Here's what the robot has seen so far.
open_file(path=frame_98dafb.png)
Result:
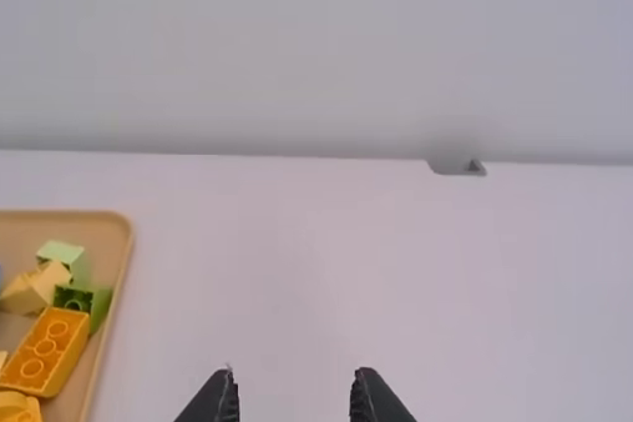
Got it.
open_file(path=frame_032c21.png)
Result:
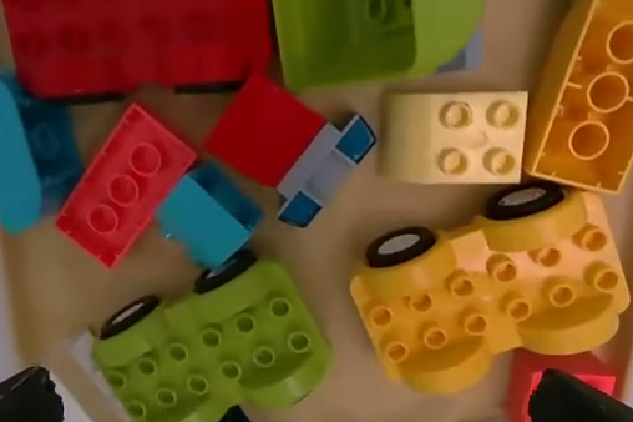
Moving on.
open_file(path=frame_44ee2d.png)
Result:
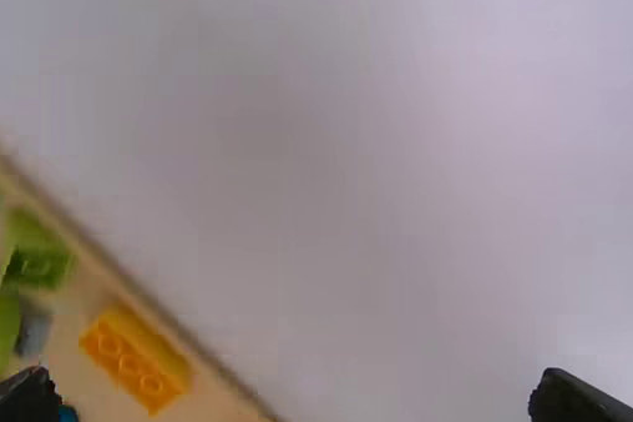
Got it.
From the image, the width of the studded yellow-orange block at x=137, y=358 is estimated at 3.7 cm.
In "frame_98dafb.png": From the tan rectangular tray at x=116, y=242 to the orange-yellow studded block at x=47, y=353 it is 13.0 cm.
